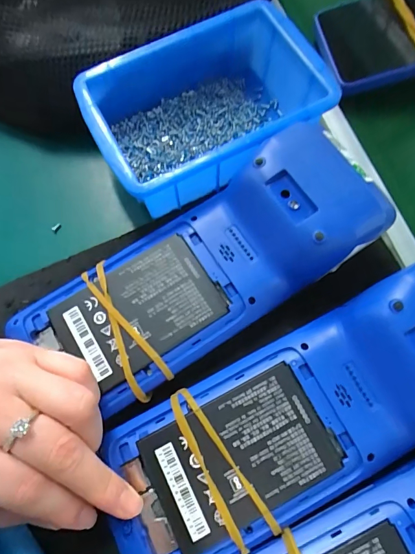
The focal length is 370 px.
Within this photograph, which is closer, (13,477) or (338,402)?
(13,477)

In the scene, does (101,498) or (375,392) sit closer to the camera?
(101,498)

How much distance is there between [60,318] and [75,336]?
0.047 feet

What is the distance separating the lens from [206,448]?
0.625 feet

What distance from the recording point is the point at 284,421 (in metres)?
0.193

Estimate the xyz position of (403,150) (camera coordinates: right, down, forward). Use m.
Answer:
(0.345, -0.223, 0.643)

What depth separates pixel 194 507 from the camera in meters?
0.183

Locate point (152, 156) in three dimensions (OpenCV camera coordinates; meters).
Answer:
(-0.039, -0.086, 0.261)

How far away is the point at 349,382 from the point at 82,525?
0.148 meters

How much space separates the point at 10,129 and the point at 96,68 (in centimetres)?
9.7

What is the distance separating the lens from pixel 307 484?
18.5 cm

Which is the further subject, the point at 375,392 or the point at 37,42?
the point at 37,42

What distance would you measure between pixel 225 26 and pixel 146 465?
0.922ft

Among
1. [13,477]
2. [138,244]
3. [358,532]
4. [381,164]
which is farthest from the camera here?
[381,164]

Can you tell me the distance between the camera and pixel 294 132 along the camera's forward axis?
211 millimetres

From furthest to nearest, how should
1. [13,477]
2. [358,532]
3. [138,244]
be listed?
[138,244] → [358,532] → [13,477]

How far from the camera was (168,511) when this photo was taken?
185 mm

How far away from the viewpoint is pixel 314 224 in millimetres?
191

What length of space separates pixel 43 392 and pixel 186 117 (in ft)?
0.688

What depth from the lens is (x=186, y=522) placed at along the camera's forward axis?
181 millimetres

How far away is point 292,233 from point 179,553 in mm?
170

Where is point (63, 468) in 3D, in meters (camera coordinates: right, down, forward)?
(-0.062, 0.083, 0.160)

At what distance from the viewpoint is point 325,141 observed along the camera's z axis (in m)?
0.211
